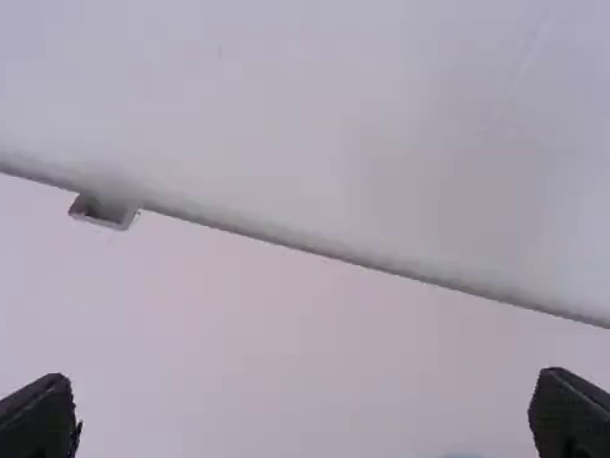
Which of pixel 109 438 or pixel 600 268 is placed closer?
pixel 109 438

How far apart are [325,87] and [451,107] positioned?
94mm

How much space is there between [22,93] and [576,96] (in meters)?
0.463

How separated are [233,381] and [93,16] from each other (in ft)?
1.025

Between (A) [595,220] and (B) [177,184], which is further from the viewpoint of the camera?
(B) [177,184]

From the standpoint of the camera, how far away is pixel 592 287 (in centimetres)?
47.8

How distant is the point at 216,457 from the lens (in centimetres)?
37.8

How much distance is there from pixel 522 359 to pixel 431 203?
17.9 cm

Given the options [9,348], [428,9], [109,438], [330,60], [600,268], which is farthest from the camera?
[600,268]

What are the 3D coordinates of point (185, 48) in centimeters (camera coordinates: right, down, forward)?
(-9.1, -13.7, 36.3)

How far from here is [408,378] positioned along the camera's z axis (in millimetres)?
437

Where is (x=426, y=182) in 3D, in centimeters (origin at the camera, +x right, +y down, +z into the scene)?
(10.5, -4.0, 41.7)

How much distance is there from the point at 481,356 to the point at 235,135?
0.309 meters

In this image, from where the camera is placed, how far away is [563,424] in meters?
0.084

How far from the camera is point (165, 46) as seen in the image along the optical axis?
365 mm

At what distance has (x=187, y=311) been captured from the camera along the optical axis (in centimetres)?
44.6

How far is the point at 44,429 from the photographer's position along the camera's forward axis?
84 millimetres

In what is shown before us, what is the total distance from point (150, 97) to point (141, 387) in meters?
0.245

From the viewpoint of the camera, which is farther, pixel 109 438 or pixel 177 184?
pixel 177 184

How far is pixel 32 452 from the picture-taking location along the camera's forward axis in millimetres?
81

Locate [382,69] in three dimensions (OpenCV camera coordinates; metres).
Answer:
(0.055, -0.114, 0.341)

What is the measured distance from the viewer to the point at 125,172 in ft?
1.625

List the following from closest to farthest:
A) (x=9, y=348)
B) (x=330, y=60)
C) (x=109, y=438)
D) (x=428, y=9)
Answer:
(x=428, y=9) → (x=330, y=60) → (x=109, y=438) → (x=9, y=348)
